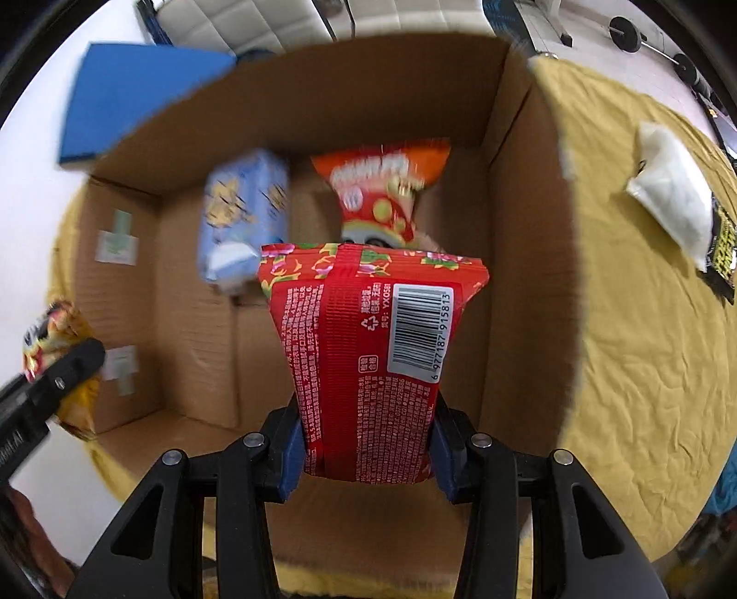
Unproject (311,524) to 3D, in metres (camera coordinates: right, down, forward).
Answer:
(-0.031, 0.124, 0.131)

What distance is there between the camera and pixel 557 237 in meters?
0.085

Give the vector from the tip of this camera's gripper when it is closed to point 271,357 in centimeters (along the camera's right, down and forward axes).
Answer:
(-7.6, -0.1, 8.9)

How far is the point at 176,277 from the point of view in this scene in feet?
0.776

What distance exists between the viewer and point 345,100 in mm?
128

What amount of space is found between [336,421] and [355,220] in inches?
3.89

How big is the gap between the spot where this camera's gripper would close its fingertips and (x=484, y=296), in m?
0.103

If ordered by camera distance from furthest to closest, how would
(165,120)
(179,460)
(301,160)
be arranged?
(301,160)
(165,120)
(179,460)

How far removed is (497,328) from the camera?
16.2 cm

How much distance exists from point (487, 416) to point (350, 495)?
10.5cm

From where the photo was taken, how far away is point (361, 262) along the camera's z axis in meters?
0.090

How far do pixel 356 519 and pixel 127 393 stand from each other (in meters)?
0.251

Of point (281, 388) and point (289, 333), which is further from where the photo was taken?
point (281, 388)

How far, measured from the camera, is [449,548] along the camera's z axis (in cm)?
10.9

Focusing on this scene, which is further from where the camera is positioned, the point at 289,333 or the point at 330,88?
the point at 330,88

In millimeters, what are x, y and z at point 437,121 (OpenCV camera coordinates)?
(45, -119, 143)

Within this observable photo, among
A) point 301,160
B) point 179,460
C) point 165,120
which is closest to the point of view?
point 179,460

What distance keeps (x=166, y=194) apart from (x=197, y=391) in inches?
8.18

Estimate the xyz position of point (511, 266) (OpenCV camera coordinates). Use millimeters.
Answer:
(79, -25, 138)

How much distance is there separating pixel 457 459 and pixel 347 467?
0.047 metres

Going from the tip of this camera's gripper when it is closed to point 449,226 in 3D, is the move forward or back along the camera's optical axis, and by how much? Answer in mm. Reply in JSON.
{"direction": "forward", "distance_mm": 50}

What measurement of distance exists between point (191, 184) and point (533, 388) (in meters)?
0.307

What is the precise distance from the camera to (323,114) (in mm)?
140

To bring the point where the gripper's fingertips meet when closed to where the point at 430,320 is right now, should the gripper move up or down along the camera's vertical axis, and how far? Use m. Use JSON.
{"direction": "up", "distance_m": 0.034}

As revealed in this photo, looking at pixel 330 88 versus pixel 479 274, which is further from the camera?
pixel 330 88

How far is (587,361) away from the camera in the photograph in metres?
0.073

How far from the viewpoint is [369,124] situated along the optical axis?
0.498 ft
